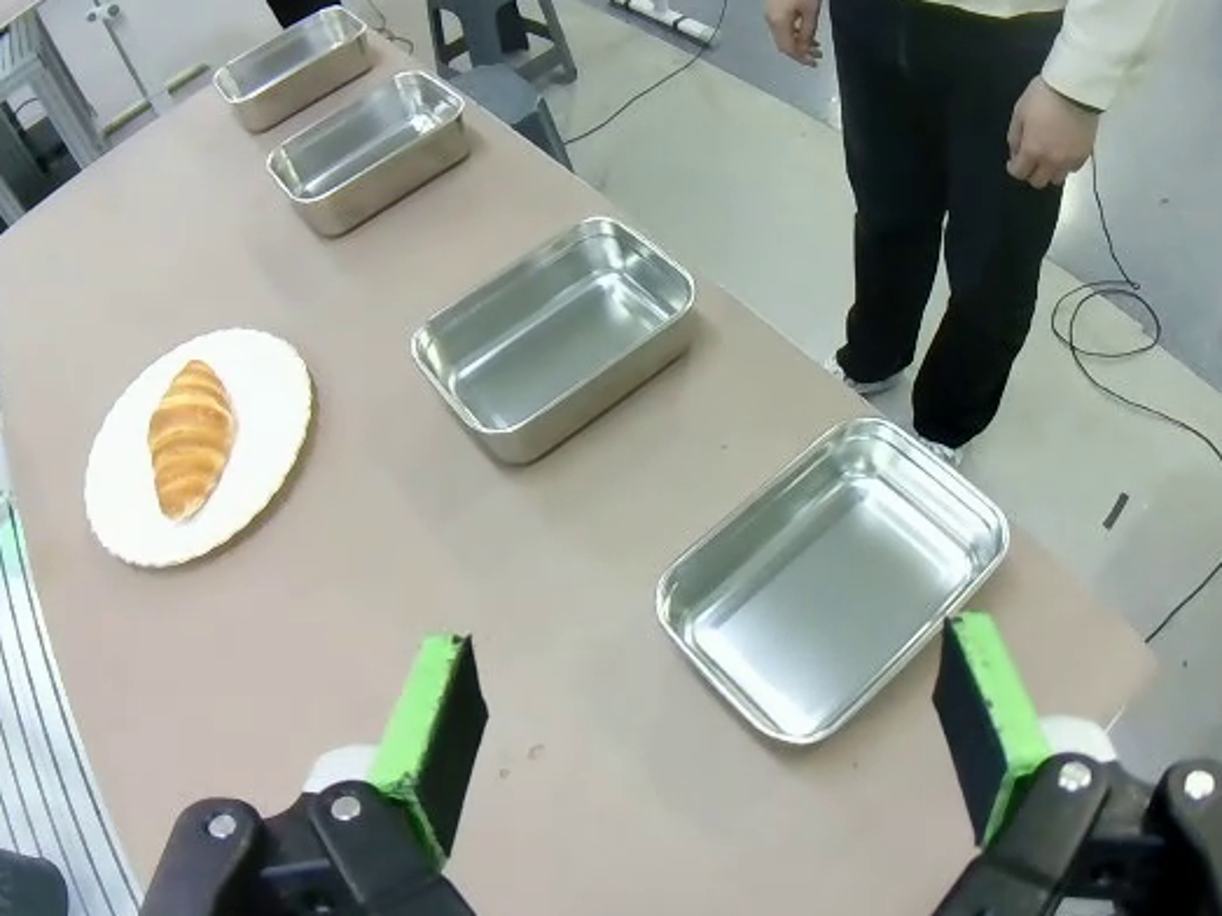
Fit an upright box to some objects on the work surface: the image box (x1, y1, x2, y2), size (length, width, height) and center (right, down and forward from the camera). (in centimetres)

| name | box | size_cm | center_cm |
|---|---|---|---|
| rectangular metal tray | [657, 418, 1009, 745] | [18.0, 12.5, 4.7] | [12.9, 7.2, 47.5] |
| rectangular metal tray | [411, 217, 694, 465] | [18.7, 14.0, 5.2] | [-3.3, -8.5, 59.9] |

